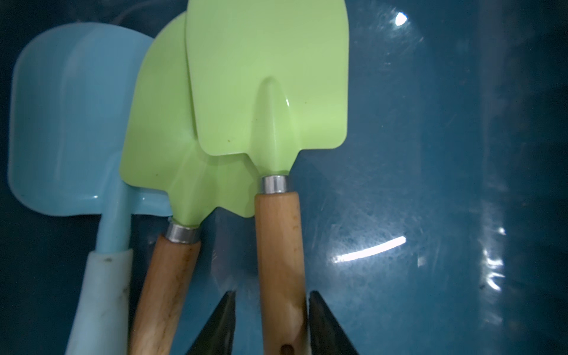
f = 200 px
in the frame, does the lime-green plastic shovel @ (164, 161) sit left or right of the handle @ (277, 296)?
left
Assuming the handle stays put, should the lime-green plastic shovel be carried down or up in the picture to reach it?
down
